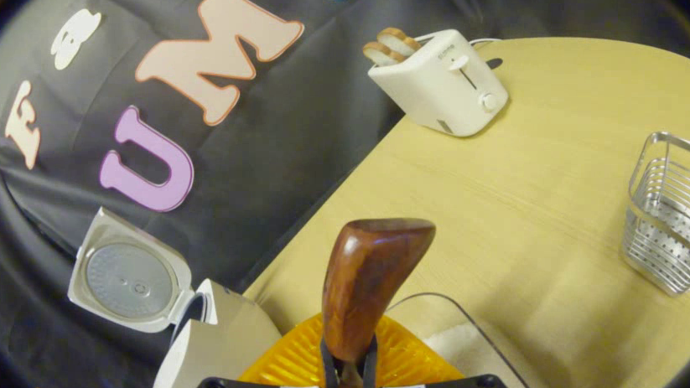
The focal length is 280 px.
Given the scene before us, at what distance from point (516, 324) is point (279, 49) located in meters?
0.740

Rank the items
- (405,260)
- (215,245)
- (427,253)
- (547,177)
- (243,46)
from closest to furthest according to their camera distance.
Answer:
(405,260) → (547,177) → (427,253) → (243,46) → (215,245)

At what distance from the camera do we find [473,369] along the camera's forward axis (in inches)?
7.02

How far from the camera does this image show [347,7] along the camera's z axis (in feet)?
1.771

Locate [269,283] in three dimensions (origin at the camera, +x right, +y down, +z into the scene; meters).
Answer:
(-0.188, 0.250, 0.612)

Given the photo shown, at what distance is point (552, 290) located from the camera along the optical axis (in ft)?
0.604

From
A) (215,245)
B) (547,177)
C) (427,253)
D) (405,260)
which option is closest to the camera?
(405,260)

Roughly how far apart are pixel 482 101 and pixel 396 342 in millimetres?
384

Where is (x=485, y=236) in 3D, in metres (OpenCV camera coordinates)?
(0.170, 0.057, 0.288)

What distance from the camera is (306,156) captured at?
2.292ft

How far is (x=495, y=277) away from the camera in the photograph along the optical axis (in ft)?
0.803

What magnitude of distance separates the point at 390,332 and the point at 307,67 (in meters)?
0.664

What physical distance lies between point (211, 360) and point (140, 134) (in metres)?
0.658

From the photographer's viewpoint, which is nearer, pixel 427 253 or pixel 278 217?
pixel 427 253

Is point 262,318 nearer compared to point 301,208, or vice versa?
point 262,318

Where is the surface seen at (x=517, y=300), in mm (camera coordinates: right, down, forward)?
(173, 119, 208)

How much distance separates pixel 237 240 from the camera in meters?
0.753

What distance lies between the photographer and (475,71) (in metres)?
0.319

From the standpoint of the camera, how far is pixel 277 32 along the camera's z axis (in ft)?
1.768

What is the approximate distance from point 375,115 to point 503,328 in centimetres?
63.2

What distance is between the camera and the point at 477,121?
363mm

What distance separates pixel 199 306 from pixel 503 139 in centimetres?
60.6

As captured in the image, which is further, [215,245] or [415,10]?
[215,245]
